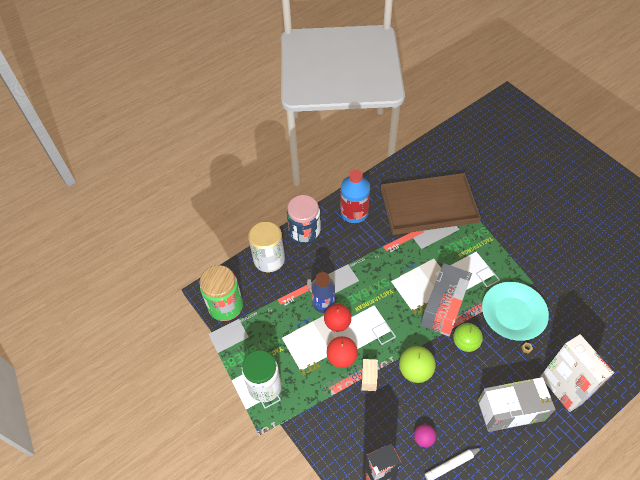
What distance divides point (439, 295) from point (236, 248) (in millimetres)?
1239

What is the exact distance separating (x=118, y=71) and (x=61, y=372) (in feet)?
4.94

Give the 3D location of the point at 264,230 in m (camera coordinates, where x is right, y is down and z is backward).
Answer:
(-0.123, -0.021, -1.383)

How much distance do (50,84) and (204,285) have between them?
2.11 metres

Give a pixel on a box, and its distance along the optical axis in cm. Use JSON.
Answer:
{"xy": [515, 404], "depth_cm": 119.3}

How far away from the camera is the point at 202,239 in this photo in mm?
2441

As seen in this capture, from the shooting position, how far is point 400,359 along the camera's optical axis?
1.28 meters

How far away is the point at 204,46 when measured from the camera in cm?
305.5

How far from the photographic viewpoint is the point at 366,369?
127.2cm

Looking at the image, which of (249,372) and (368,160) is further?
(368,160)

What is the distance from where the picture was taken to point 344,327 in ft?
4.38

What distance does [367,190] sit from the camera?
1442 mm

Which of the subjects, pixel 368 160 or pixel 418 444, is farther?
pixel 368 160

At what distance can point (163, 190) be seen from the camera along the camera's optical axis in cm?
257.8

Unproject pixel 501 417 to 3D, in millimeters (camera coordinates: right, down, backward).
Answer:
(344, 336, -1180)

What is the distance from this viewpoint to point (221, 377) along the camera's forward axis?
2.13m

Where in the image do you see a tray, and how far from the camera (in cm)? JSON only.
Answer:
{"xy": [429, 204], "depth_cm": 154.0}

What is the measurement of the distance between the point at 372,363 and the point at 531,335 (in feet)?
1.15

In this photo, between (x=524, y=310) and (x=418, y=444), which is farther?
(x=524, y=310)
